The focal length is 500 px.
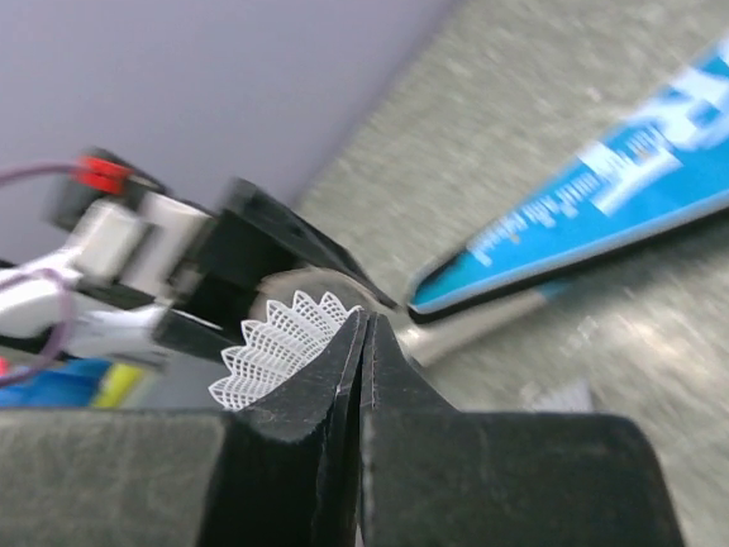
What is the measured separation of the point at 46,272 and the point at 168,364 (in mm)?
416

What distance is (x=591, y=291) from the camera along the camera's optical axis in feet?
1.625

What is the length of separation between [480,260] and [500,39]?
1.238 feet

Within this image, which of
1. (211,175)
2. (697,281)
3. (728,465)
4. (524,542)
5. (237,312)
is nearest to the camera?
(524,542)

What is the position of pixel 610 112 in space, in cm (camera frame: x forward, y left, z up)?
(55.8, -28.6, 18.7)

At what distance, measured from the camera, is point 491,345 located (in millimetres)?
540

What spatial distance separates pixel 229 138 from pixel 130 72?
6.26 inches

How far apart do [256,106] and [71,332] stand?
40.3 centimetres

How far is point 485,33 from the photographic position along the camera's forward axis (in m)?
0.735

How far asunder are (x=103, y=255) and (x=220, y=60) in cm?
51.5

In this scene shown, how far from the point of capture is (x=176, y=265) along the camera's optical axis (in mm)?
312

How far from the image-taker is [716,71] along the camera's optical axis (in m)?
0.472

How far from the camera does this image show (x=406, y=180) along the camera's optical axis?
71.7cm

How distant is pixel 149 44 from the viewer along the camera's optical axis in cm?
64.3

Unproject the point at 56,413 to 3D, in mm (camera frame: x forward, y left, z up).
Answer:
(36, 22, -10)

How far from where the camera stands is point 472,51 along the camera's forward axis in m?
0.738

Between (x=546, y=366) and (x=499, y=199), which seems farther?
(x=499, y=199)

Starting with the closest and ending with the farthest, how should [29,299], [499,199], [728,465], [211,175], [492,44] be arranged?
[728,465]
[29,299]
[499,199]
[492,44]
[211,175]

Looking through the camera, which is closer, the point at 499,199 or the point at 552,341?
the point at 552,341

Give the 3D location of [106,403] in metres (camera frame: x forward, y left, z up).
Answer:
(0.930, 0.470, -0.237)

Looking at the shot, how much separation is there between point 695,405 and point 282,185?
66.1 centimetres

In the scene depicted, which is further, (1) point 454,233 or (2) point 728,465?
(1) point 454,233

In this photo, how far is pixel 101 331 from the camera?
572mm
